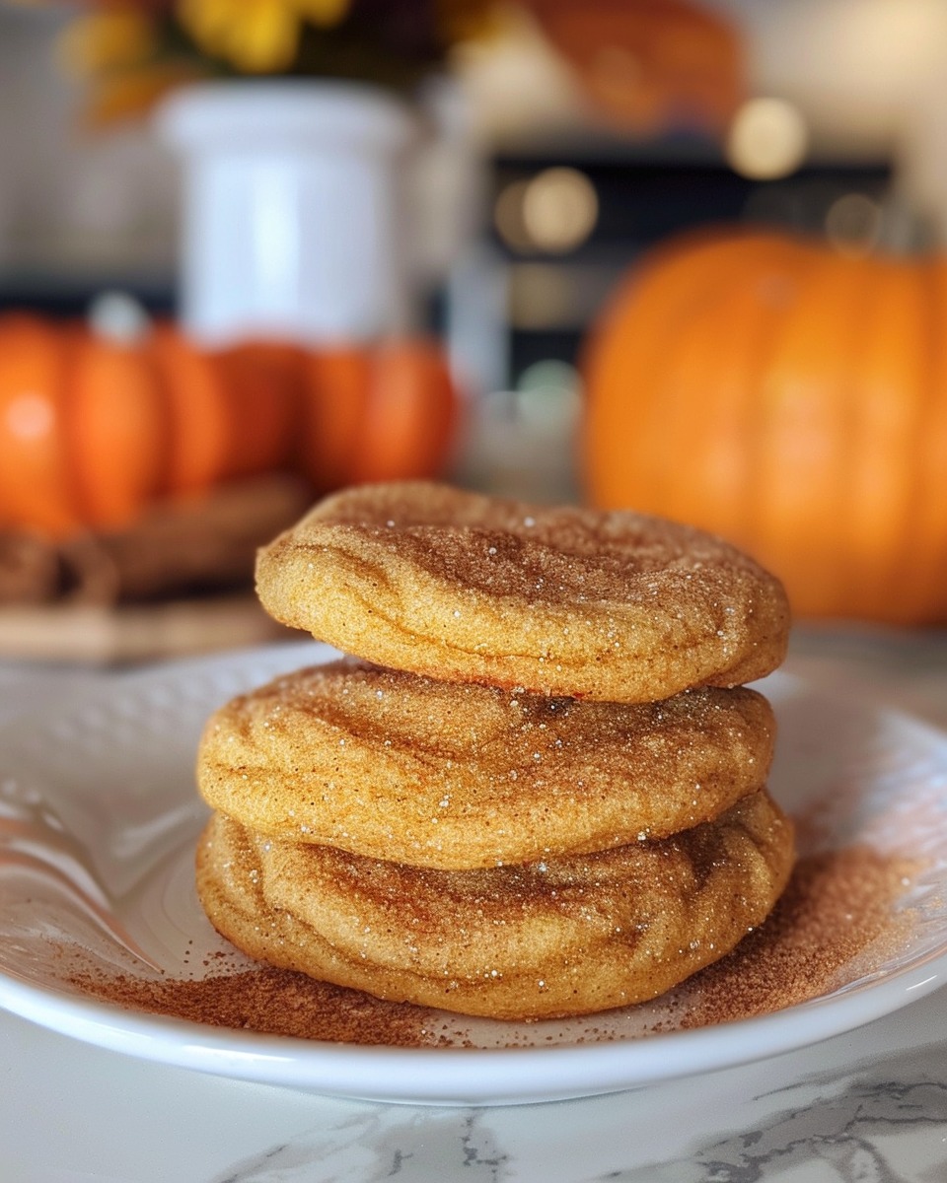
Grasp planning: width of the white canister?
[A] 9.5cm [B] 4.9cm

[A] 9.5cm

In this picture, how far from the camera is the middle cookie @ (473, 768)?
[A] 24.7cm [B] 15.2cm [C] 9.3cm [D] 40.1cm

[A] 24.7cm

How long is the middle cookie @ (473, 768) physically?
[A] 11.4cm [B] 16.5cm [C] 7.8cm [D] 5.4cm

[C] 7.8cm

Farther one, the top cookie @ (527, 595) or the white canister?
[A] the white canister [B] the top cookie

[A] the white canister

